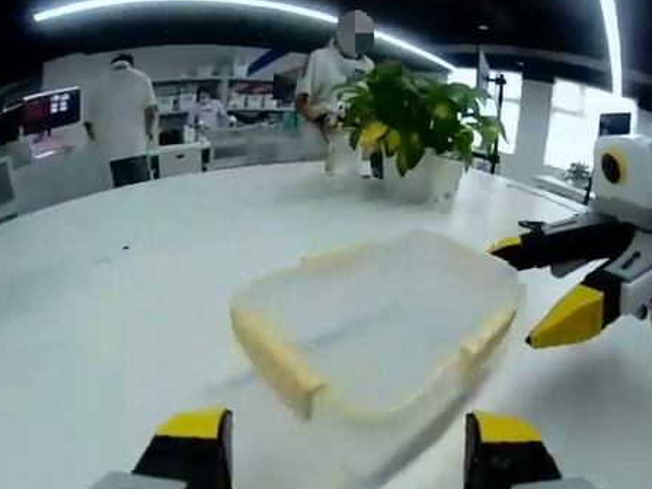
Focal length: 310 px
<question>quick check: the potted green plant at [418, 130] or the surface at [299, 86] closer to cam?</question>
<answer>the potted green plant at [418, 130]</answer>
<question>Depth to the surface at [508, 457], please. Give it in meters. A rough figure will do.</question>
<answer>about 0.06 m</answer>
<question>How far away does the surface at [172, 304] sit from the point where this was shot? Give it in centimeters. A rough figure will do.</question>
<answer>about 26 cm</answer>
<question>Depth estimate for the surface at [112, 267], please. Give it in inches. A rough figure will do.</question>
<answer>about 13 in</answer>
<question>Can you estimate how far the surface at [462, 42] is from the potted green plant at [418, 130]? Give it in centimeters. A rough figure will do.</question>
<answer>about 538 cm</answer>
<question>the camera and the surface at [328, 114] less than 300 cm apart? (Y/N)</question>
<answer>Y</answer>
